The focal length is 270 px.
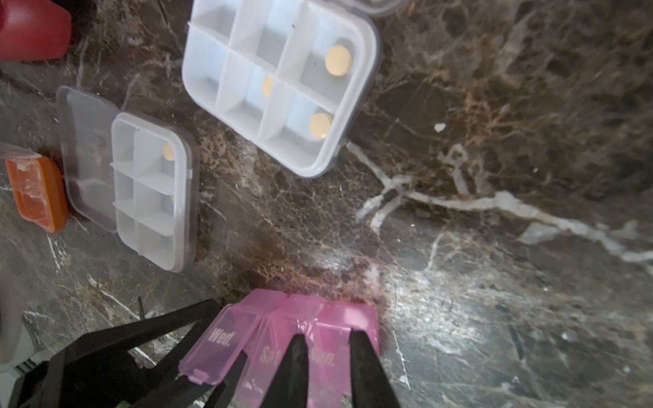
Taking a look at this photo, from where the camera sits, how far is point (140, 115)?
173 mm

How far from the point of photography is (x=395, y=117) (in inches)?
4.61

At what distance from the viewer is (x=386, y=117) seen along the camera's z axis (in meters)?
0.119

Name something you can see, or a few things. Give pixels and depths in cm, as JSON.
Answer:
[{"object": "orange pillbox", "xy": [35, 193], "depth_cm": 24.8}]

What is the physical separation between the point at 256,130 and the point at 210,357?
0.109 m

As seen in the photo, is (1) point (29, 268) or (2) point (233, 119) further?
(1) point (29, 268)

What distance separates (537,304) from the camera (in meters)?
0.113

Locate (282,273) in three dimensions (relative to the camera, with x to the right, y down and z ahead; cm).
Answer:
(-2.7, 4.0, 16.9)

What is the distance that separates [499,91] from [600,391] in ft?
0.403

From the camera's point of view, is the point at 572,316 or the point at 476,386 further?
the point at 476,386

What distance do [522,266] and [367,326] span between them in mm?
74

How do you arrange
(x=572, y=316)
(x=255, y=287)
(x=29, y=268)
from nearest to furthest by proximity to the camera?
(x=572, y=316)
(x=255, y=287)
(x=29, y=268)

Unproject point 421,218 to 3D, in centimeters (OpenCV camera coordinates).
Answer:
(4.4, 0.6, 12.4)

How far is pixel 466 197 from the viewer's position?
4.49 inches

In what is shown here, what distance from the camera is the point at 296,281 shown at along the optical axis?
166 millimetres

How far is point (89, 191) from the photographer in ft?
0.775

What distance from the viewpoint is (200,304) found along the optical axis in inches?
7.55

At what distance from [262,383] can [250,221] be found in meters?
0.120
